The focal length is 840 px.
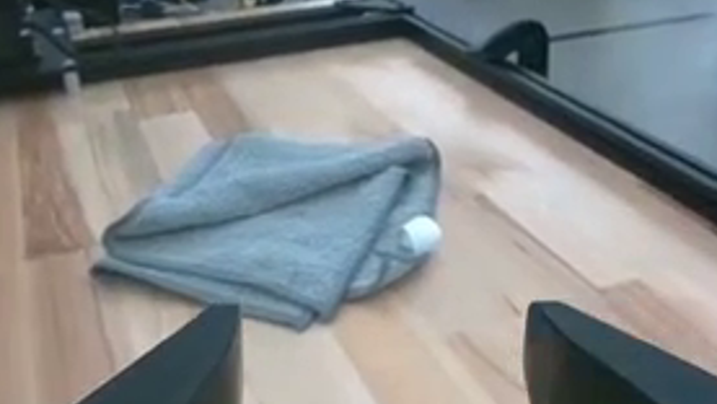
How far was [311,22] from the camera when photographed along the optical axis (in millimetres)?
817

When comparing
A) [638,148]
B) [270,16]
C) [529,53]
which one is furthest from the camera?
[270,16]

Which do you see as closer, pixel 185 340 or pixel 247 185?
pixel 185 340

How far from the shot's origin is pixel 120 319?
0.399 metres

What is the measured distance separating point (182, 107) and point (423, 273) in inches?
11.82

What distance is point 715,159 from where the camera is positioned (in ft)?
8.471

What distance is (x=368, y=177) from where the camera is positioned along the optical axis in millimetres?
494

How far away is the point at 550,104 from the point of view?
61.0 centimetres

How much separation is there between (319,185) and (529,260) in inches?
4.84

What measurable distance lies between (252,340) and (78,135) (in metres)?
0.297

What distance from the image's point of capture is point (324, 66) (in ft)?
2.417

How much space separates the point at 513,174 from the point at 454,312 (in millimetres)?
157

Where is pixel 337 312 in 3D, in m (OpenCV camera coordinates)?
(-0.011, 0.052, 0.402)

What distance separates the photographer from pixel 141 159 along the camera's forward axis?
22.34 inches

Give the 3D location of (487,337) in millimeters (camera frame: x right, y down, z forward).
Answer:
(57, 61, 384)

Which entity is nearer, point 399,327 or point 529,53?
point 399,327

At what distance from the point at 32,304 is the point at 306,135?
24.6 cm

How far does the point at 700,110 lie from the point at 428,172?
2.677 m

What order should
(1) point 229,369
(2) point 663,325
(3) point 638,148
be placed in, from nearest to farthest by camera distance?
1. (1) point 229,369
2. (2) point 663,325
3. (3) point 638,148

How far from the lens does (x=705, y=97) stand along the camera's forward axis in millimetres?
3019

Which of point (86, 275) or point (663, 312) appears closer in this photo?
point (663, 312)

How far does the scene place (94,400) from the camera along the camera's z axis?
0.076 m

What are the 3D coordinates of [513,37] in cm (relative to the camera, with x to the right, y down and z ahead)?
(12.4, -13.3, 68.7)
